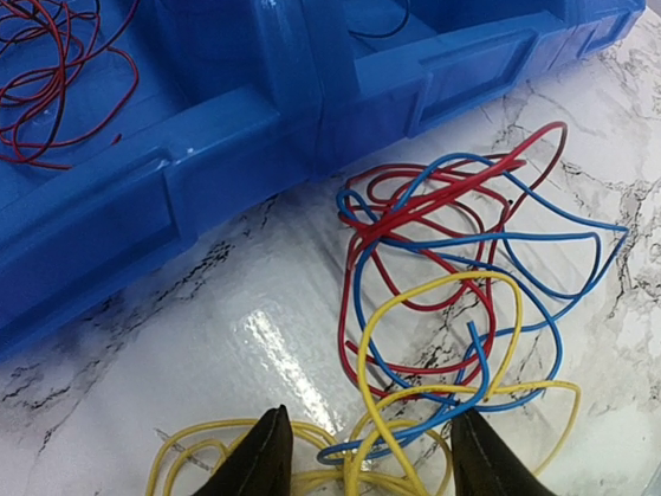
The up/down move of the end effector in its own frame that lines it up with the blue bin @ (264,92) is 8 cm up.
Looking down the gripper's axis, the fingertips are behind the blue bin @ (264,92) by 3 cm.
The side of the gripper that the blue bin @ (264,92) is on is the left.
